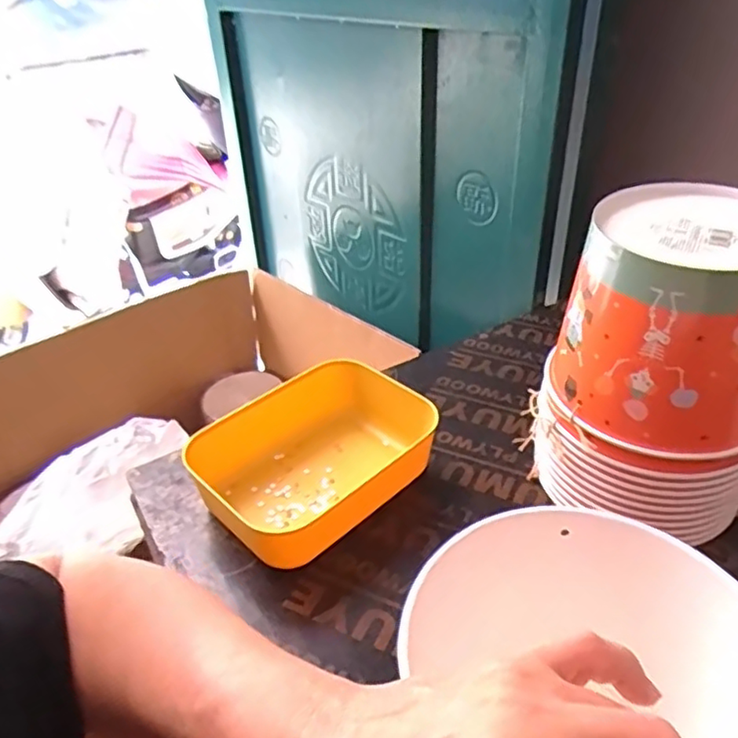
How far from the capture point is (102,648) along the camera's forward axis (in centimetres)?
27.7

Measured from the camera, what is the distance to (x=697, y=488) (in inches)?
17.72

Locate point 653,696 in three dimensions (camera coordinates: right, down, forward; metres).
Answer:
(0.107, 0.124, 0.235)

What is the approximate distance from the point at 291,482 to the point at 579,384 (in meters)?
0.255

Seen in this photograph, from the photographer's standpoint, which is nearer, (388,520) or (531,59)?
(388,520)

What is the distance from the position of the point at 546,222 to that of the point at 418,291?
0.273m

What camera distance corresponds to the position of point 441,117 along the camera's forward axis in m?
0.807

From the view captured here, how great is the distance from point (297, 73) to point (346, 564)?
32.61 inches

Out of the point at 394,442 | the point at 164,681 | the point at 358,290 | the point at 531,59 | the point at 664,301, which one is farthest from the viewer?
the point at 358,290

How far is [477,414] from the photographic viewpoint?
60.8 centimetres

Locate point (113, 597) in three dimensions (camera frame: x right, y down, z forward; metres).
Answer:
(-0.124, 0.111, 0.302)

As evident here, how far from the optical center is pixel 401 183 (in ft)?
2.945

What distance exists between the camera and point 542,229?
2.401 ft

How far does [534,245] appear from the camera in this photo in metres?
0.742

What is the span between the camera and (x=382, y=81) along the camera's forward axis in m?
0.850

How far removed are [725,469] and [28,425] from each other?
108.3cm

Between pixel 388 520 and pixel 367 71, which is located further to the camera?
pixel 367 71

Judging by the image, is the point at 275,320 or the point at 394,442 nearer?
the point at 394,442

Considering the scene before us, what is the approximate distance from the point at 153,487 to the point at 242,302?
2.265 ft

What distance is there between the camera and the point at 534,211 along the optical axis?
0.726m

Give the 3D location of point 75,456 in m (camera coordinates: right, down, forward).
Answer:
(-0.312, 0.093, 0.662)

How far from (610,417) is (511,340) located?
0.953 ft

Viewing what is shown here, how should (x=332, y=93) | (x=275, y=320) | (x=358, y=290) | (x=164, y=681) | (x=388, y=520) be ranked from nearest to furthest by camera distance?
(x=164, y=681) → (x=388, y=520) → (x=332, y=93) → (x=358, y=290) → (x=275, y=320)
